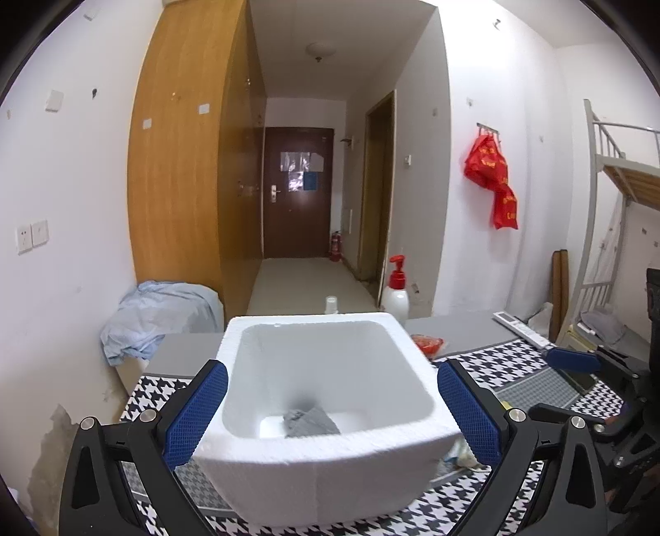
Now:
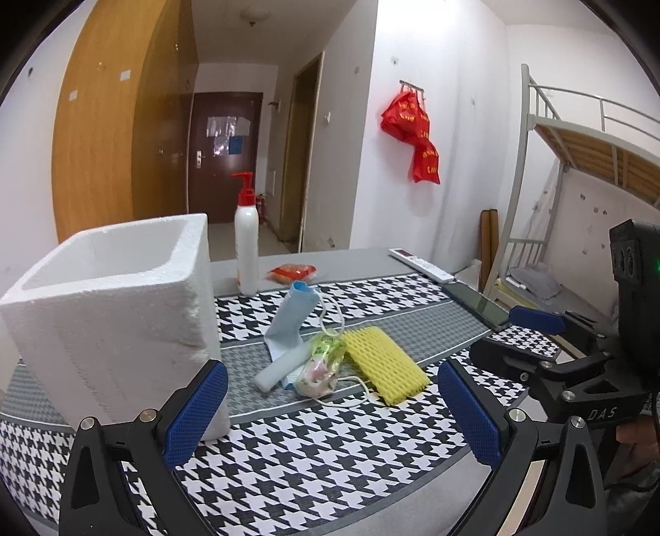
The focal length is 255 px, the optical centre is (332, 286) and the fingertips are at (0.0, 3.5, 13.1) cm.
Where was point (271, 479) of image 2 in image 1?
[444, 533]
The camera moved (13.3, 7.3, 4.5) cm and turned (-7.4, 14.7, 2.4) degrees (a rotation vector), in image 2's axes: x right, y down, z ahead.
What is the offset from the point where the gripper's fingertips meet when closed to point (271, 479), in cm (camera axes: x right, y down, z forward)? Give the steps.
In image 1: (444, 533)
Lens distortion: too large to triangulate
Depth ≈ 16.1 cm
Right of the camera ≈ -5.0 cm
Down from the camera ≈ 15.9 cm
From the fingertips = (right, down, depth) − fingertips = (-5.0, 15.9, 16.1) − (0.0, 3.5, 13.1) = (-5.0, 12.4, 3.0) cm
Between the fingers? no
